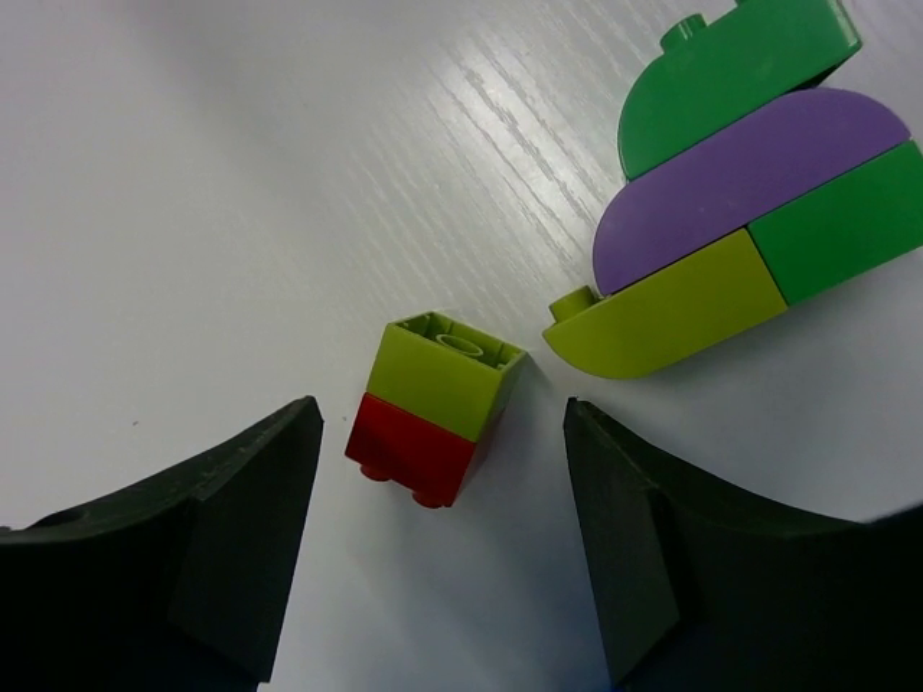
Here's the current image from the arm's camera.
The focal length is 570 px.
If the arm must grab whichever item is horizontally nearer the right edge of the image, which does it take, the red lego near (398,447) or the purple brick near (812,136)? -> the purple brick
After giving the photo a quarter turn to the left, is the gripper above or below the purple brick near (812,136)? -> below
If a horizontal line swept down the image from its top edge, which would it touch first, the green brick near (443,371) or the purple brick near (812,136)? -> the purple brick
